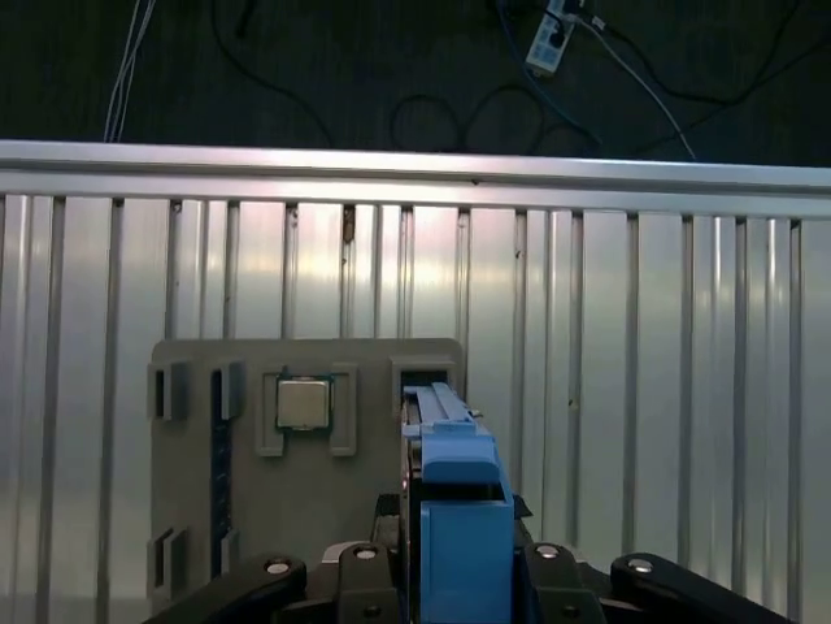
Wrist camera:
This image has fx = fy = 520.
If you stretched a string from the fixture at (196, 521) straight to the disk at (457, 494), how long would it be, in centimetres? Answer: 28.4 centimetres.
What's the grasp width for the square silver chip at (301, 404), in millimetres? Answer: 34 millimetres.
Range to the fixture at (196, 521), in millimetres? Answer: 339 millimetres.
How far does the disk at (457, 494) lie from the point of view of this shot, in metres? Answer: 0.120 metres.
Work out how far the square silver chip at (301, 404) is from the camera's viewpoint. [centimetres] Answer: 33.1 centimetres.
